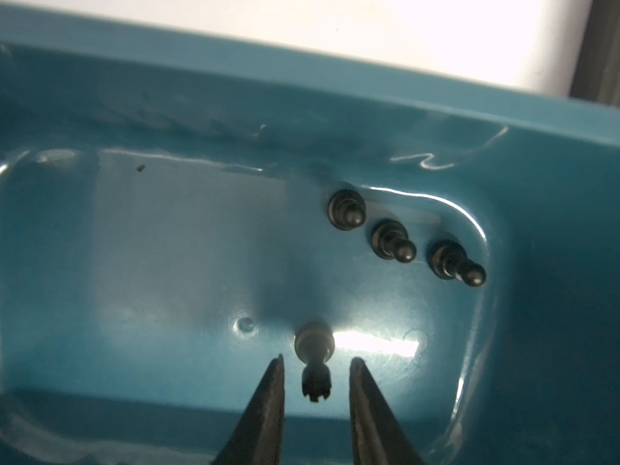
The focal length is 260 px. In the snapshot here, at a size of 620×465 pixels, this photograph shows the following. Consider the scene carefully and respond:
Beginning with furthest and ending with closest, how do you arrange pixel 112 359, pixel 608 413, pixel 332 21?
pixel 112 359, pixel 332 21, pixel 608 413

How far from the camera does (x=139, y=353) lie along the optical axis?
0.399ft

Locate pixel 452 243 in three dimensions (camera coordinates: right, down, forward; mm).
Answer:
(59, 4, 107)

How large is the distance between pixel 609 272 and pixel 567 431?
0.172 feet

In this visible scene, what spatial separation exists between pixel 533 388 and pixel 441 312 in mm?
38

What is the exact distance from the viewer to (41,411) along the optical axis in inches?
4.93

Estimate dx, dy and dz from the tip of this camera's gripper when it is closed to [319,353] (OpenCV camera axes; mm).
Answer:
(2, -1, 16)

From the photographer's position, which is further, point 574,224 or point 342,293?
point 342,293

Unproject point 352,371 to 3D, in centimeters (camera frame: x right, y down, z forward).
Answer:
(1.4, 4.4, 8.9)

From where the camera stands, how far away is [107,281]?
0.379ft

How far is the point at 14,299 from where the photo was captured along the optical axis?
0.12 meters

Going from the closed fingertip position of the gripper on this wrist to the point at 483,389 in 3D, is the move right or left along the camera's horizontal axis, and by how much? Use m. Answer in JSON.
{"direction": "right", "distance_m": 0.074}

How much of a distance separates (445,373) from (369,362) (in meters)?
0.04

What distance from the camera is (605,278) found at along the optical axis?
73 mm

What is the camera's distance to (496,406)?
10.8 centimetres

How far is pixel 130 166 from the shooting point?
0.349 feet

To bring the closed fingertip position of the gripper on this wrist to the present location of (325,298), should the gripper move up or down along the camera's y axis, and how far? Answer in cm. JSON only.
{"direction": "up", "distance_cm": 2.1}

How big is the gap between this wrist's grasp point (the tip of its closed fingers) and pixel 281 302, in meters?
0.03

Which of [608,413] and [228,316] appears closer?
[608,413]

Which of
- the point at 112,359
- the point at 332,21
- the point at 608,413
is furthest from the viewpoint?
the point at 112,359

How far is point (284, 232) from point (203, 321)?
53 mm

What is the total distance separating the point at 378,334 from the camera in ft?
0.39

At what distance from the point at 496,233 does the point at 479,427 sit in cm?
8.0

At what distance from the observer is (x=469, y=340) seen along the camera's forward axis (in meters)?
0.12

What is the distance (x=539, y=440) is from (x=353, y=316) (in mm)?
76

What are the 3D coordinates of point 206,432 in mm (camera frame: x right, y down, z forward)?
(-49, 89, 129)

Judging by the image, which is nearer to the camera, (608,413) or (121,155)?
(608,413)
